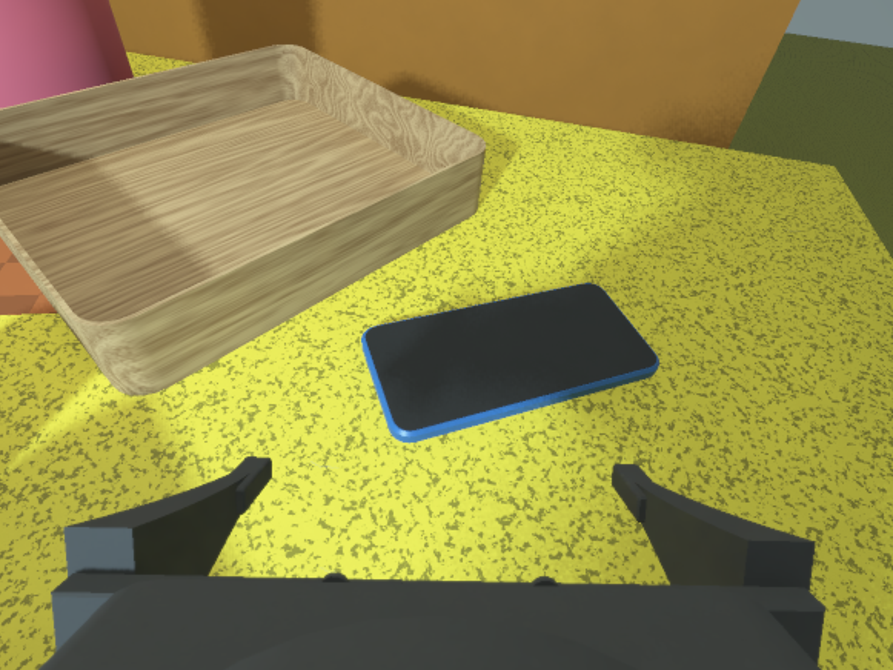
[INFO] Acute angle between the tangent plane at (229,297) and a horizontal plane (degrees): 90
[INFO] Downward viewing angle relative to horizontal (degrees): 47
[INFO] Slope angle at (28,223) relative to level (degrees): 0
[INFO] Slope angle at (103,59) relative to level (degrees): 89
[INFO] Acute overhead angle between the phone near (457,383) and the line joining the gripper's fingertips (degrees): 21
